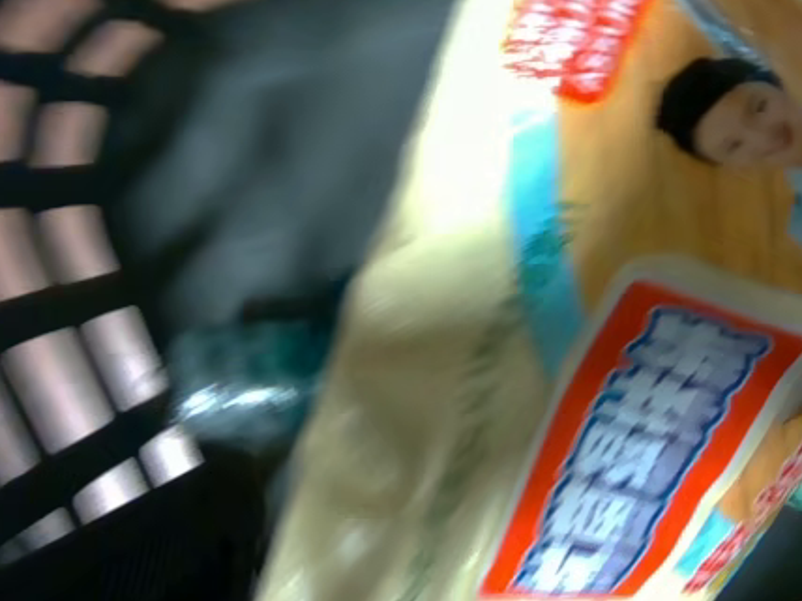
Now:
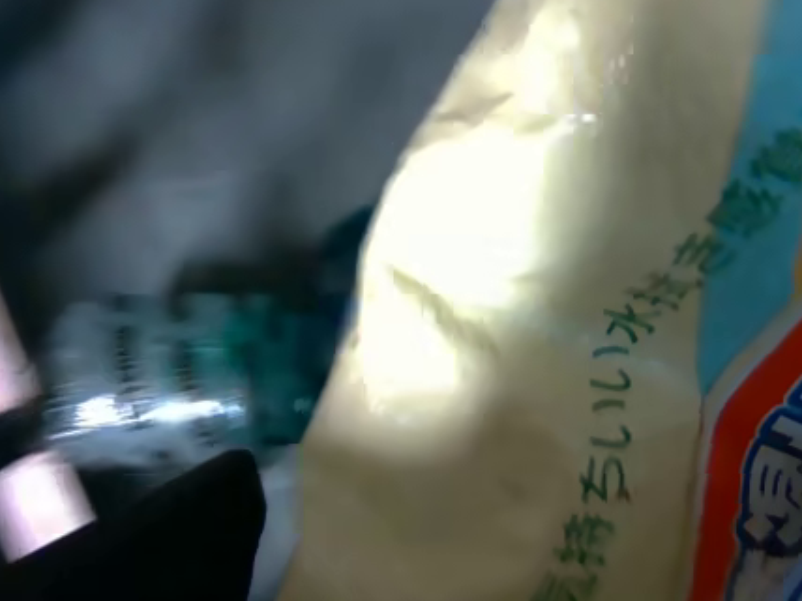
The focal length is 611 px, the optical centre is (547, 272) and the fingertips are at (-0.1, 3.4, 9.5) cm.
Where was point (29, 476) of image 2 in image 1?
[167, 442]
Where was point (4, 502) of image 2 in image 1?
[155, 458]
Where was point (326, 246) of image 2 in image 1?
[339, 280]
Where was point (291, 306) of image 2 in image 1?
[321, 325]
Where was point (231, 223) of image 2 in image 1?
[280, 266]
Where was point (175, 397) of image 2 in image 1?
[249, 389]
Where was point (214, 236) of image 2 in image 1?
[269, 276]
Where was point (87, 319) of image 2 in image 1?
[194, 340]
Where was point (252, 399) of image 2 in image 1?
[299, 387]
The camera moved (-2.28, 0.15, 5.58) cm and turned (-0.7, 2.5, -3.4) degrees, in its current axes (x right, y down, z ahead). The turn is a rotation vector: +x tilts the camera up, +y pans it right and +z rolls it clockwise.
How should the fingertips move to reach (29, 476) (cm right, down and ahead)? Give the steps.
In image 1: (167, 442)
Lens distortion: small
Without the rotation = (167, 442) rotated by (0.7, -2.5, 3.4) degrees = (121, 415)
Parallax in x = 121 − 29 = 92 px
Pixels from centre = 121 − 547 = -426 px
Depth = (focal length × move right − pixels from centre × move ahead) ÷ parallax = (611 × (-2.28) − (-426) × 5.58) ÷ 92 = (-1393.08 − (-2377.08)) ÷ 92 = 984 ÷ 92 = 10.7 cm
Right of the camera ≈ -9.2 cm
Down from the camera ≈ 3.7 cm
Offset = (right, down, depth) − fingertips = (-9.2, 3.7, 10.7) − (-0.1, 3.4, 9.5) = (-9.1, 0.3, 1.2) cm
Between the fingers? no
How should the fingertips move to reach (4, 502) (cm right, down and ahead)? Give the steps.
In image 1: (155, 458)
Lens distortion: small
Without the rotation = (155, 458) rotated by (0.7, -2.5, 3.4) degrees = (107, 430)
Parallax in x = 107 − 4 = 103 px
Pixels from centre = 107 − 547 = -440 px
Depth = (focal length × move right − pixels from centre × move ahead) ÷ parallax = (611 × (-2.28) − (-440) × 5.58) ÷ 103 = (-1393.08 − (-2455.2)) ÷ 103 = 1062.12 ÷ 103 = 10.3 cm
Right of the camera ≈ -9.3 cm
Down from the camera ≈ 4.0 cm
Offset = (right, down, depth) − fingertips = (-9.3, 4.0, 10.3) − (-0.1, 3.4, 9.5) = (-9.2, 0.6, 0.8) cm
Between the fingers? no
